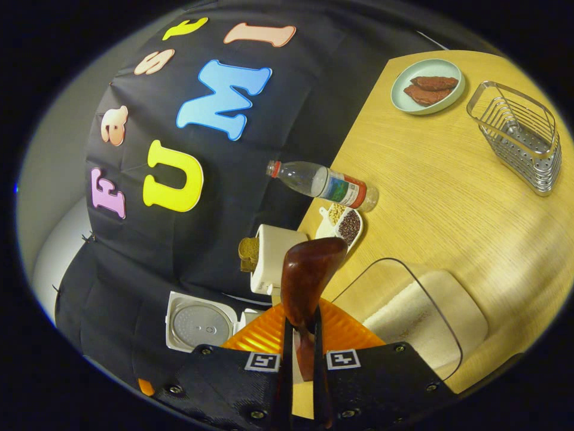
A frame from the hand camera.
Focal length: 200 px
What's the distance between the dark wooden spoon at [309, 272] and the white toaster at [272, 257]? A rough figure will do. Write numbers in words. thirty-seven centimetres
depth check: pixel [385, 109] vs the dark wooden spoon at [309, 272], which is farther pixel [385, 109]
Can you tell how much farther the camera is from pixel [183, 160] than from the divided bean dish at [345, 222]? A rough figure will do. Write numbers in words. twenty-five centimetres
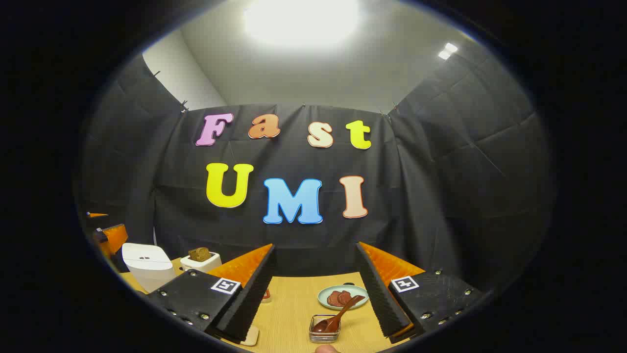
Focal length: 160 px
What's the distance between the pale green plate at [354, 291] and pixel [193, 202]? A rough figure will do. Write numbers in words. one hundred seven centimetres
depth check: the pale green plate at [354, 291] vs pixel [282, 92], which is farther pixel [282, 92]
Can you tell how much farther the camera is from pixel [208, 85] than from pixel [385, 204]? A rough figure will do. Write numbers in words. eighty-one centimetres
